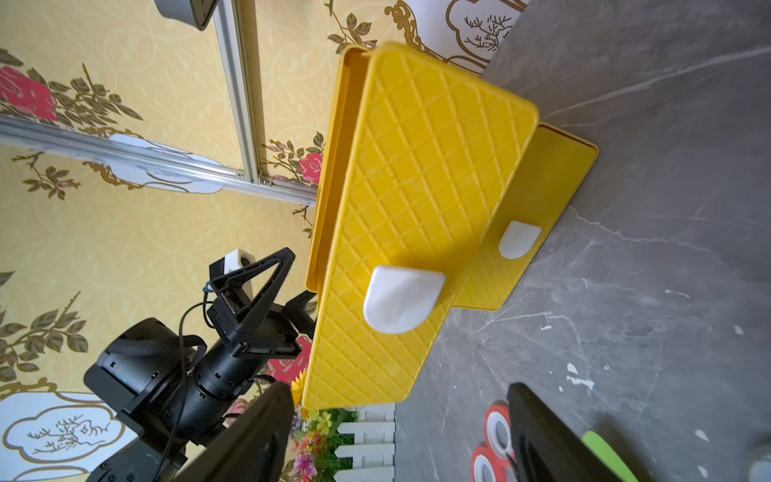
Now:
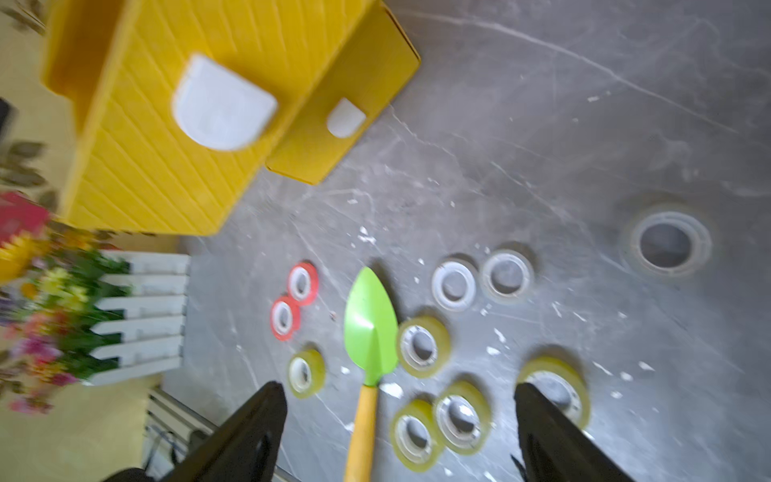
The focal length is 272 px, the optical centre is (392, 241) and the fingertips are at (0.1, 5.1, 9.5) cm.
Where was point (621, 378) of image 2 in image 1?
out of view
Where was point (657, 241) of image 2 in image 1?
out of view
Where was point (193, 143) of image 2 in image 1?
[380, 333]
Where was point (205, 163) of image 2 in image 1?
[392, 342]
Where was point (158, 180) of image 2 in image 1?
[358, 364]
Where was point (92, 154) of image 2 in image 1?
[316, 355]
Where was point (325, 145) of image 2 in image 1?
[501, 269]
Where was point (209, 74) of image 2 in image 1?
[386, 277]
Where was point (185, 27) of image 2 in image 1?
[366, 247]
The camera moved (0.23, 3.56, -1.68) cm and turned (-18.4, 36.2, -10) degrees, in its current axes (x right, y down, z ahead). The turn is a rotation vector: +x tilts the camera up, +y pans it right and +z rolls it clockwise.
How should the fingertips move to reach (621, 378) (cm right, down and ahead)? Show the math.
In image 1: out of view, so can't triangulate
Depth by eye ~ 18.2 cm
Right of the camera ~ 15.3 cm
Down from the camera ~ 8.5 cm
From the fingertips = (right, down, depth) - fingertips = (15.3, 8.5, 18.2) - (0.1, 5.1, 9.5) = (15.2, 3.4, 8.7) cm
Between the fingers? no
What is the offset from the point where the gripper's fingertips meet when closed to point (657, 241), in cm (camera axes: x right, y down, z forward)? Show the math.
In image 1: out of view, so can't triangulate
Depth by eye ~ 18.0 cm
Right of the camera = (x - centre x) * depth / focal length = (657 - 392) * 18.0 / 272 = 17.5 cm
Down from the camera = (y - centre y) * depth / focal length = (241 - 241) * 18.0 / 272 = 0.0 cm
From the fingertips = (right, down, depth) - fingertips = (17.5, 0.0, 18.0) - (0.1, 5.1, 9.5) = (17.4, -5.1, 8.5) cm
Between the fingers? no
